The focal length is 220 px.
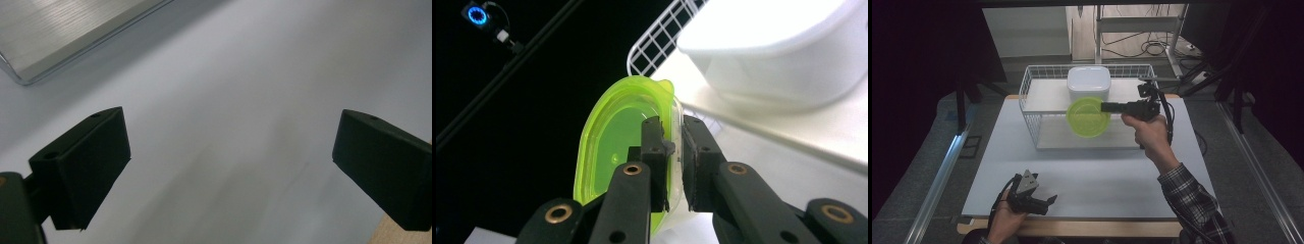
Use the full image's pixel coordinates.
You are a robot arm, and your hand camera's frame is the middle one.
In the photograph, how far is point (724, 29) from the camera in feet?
0.53

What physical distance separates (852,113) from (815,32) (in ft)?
0.18

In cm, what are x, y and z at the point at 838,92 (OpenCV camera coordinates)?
(11.2, -1.7, 13.1)

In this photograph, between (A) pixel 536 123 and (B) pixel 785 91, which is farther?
(A) pixel 536 123

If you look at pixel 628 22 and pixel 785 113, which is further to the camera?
pixel 628 22

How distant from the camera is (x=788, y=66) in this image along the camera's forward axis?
0.12m

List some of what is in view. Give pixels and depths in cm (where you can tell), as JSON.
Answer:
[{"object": "bowl", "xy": [611, 147]}, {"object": "tub", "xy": [783, 52], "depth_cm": 11.6}]

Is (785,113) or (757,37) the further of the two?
(785,113)

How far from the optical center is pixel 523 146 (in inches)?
41.36

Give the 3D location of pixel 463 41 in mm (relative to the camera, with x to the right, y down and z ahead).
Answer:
(-735, -315, 857)

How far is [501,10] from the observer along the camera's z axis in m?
0.88

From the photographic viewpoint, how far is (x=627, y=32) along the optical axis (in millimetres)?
1138

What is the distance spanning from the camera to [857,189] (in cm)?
25.0

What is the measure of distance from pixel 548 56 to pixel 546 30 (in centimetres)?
10.8

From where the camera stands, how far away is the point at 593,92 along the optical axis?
1140mm

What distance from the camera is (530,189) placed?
1124 mm

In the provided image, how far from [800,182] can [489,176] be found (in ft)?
3.98

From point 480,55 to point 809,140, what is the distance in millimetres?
1132
